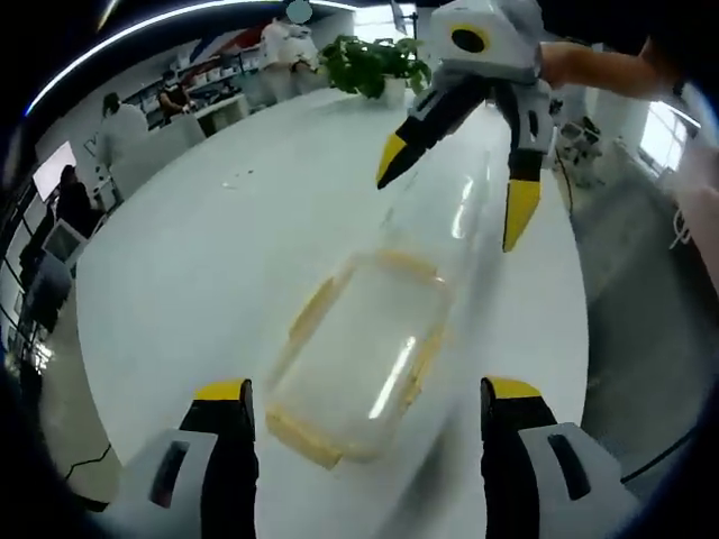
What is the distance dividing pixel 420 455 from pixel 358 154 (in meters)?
0.46

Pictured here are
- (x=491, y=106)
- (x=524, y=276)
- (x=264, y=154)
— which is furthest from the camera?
(x=491, y=106)

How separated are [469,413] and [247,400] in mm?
157

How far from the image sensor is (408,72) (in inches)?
23.69

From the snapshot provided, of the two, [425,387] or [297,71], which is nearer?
[425,387]

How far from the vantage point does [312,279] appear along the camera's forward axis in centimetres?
23.7

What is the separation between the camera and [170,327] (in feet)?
0.66

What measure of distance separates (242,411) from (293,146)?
538mm

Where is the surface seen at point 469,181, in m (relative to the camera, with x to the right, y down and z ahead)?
(0.169, -0.147, 0.348)

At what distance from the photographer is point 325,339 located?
19.6 cm

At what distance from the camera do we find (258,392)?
16.6 centimetres

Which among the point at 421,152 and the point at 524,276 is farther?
the point at 524,276

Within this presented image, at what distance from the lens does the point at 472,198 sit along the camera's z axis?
1.041 feet

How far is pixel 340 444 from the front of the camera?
0.464ft

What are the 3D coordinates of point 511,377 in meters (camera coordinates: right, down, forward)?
(0.125, 0.092, 0.162)

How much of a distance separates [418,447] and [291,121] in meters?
0.84

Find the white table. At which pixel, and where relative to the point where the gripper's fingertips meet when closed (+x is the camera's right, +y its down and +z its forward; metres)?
[202, 258], offset (-0.218, -0.066, 0.142)

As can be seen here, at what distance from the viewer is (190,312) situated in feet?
0.70
